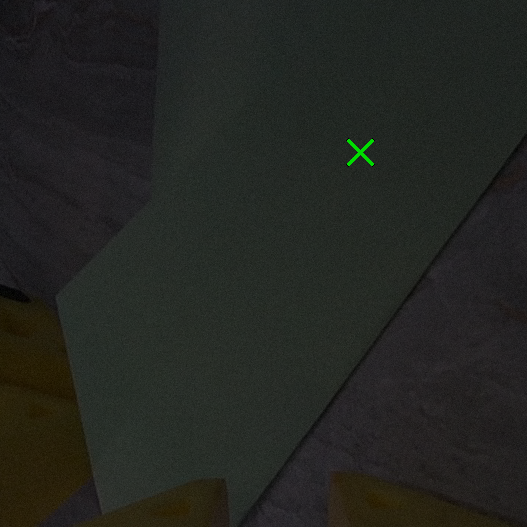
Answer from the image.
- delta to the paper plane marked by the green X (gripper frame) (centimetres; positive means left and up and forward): (-1, 5, 2)
